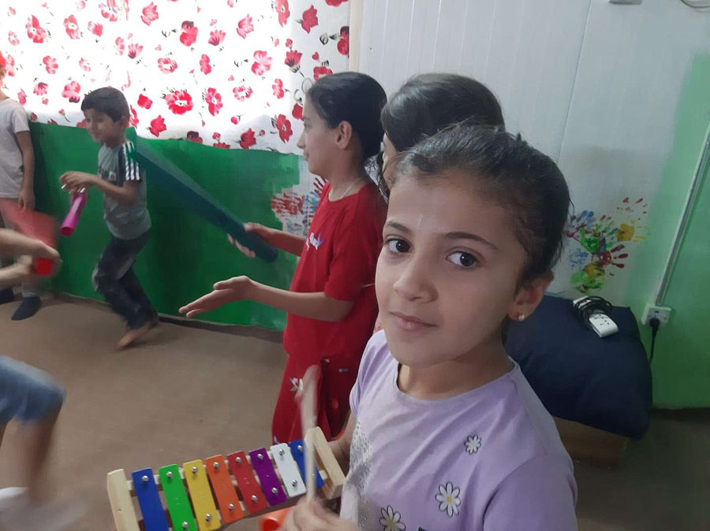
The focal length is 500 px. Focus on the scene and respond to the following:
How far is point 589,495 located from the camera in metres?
1.59

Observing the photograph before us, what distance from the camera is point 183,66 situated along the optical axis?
198 centimetres

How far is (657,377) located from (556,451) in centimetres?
174

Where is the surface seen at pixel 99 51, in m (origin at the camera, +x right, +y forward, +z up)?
(-1.07, 2.08, 0.90)

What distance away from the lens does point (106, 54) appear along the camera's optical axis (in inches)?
81.6

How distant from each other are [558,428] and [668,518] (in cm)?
39

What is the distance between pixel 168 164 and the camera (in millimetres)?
1822

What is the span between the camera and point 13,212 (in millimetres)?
1924

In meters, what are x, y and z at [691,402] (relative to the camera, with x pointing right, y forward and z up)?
(1.31, 1.93, -0.54)

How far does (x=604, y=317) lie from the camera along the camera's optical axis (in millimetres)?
1668

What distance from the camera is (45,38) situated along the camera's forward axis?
2146 mm

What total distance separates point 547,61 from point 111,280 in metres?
1.97

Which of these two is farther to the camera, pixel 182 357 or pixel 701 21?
pixel 182 357

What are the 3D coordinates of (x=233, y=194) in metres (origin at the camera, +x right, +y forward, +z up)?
(-0.52, 2.14, 0.31)

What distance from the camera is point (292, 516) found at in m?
0.60

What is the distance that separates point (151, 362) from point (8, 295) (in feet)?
3.50

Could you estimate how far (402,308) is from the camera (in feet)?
1.76

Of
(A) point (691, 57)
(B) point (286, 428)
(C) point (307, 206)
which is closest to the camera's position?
(B) point (286, 428)

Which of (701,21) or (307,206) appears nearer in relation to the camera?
(701,21)

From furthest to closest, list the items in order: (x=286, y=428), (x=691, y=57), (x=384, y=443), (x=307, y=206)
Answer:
(x=307, y=206) > (x=691, y=57) > (x=286, y=428) > (x=384, y=443)

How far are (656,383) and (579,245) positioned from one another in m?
0.65

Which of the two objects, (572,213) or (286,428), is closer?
(286,428)

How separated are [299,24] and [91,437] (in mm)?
1624
